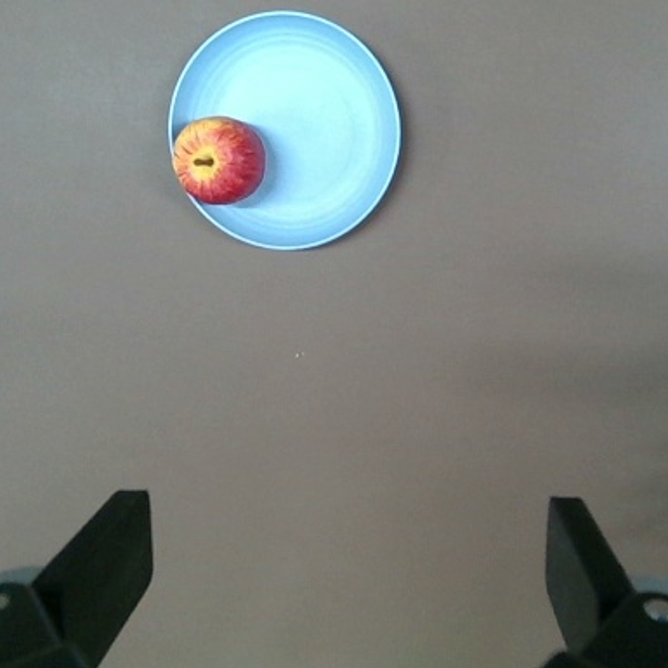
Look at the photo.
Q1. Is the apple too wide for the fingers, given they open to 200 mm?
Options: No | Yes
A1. No

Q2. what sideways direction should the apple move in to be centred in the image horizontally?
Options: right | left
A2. right

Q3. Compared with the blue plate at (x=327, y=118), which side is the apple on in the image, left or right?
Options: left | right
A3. left

